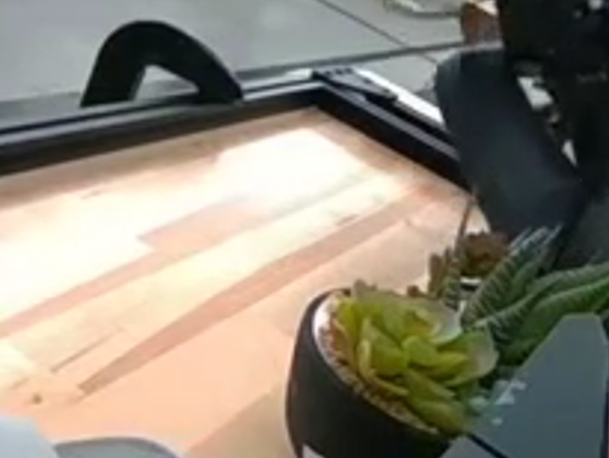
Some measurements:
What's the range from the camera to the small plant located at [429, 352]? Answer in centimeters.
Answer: 35.9 centimetres
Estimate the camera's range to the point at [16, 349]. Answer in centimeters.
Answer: 41.5 centimetres
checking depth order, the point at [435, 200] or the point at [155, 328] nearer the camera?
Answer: the point at [155, 328]
